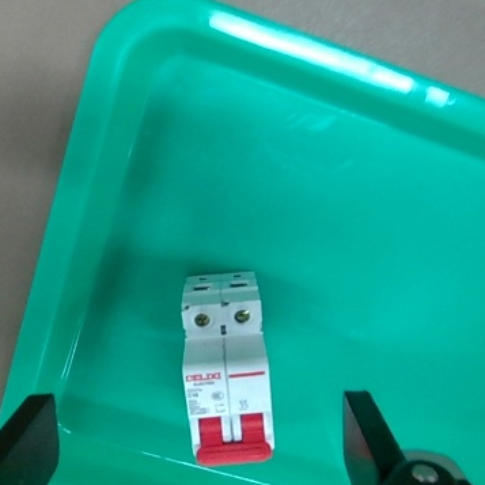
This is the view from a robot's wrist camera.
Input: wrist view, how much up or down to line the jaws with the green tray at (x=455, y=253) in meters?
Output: up: 0.027 m
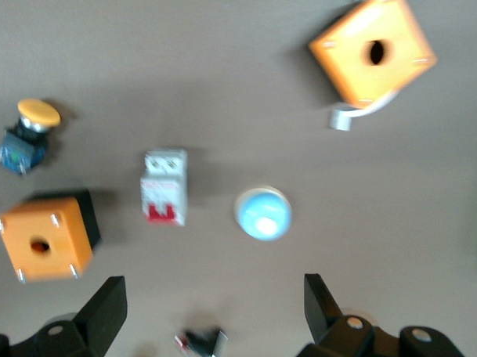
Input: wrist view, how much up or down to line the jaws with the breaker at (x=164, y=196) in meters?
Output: up: 0.016 m
